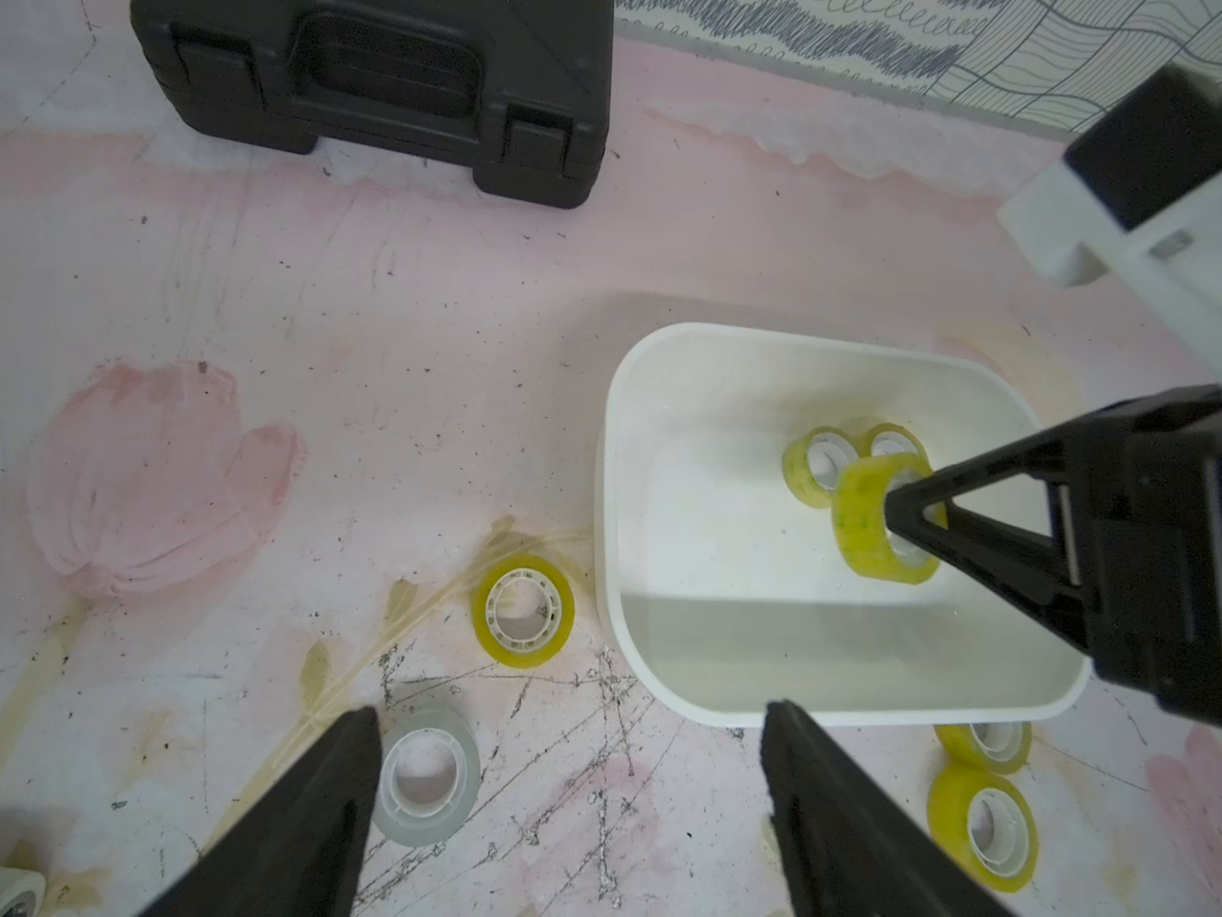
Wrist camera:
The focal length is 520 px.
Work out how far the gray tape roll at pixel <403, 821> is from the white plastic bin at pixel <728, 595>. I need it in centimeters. 18.2cm
